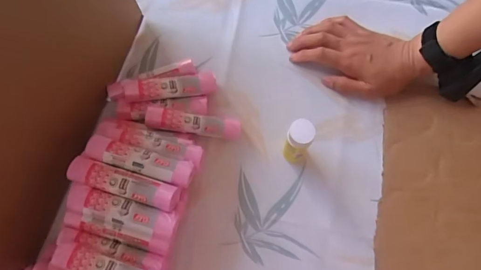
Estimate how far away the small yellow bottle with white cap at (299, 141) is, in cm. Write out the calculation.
Edges: (307, 119), (288, 162)
True size ≈ 5.6 cm
Size in the image = √((307 − 288)² + (162 − 119)²) = 47 px
Focal length ≈ 370 px
Depth = focal length × true size / size in the image = 370 × 5.6 / 47 = 44.1 cm
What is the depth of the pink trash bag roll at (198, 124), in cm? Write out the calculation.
Edges: (145, 115), (240, 131)
True size ≈ 12.4 cm
Size in the image = √((240 − 145)² + (131 − 115)²) = 96 px
Depth = focal length × true size / size in the image = 370 × 12.4 / 96 = 47.8 cm
